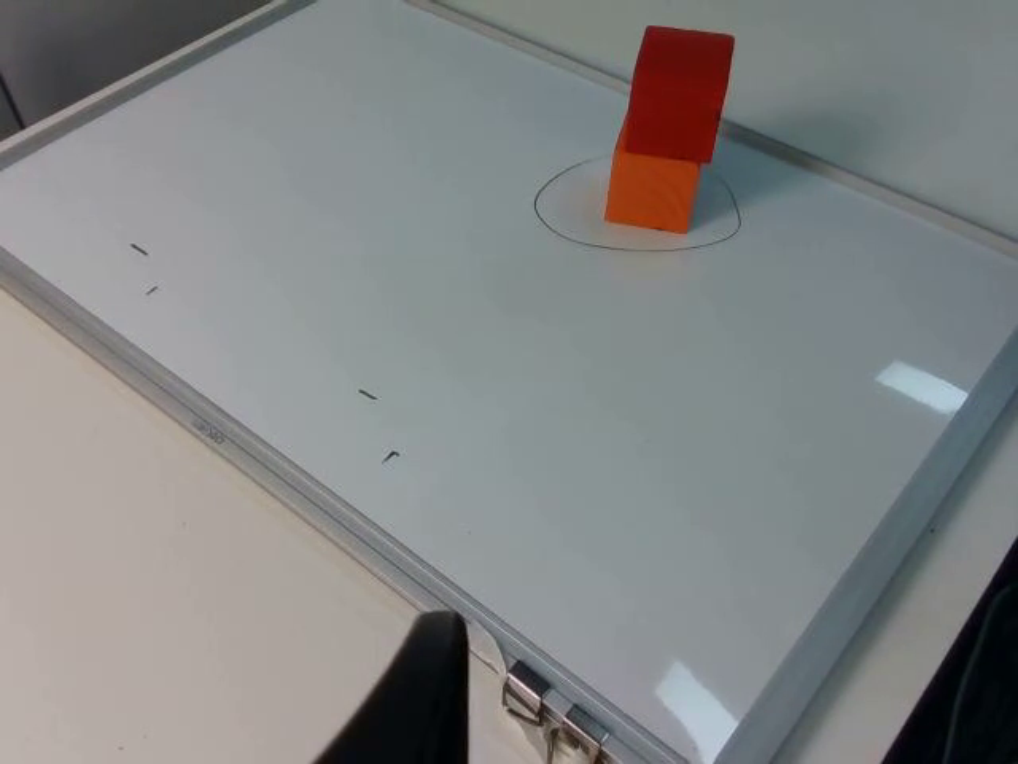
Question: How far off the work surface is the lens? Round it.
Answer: 0.39 m

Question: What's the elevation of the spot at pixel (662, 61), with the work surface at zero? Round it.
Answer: 0.10 m

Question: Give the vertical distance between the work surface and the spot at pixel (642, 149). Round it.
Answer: 0.06 m

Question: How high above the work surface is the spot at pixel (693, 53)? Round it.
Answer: 0.10 m

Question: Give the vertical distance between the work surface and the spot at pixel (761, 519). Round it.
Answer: 0.00 m

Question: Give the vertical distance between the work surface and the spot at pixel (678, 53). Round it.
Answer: 0.10 m

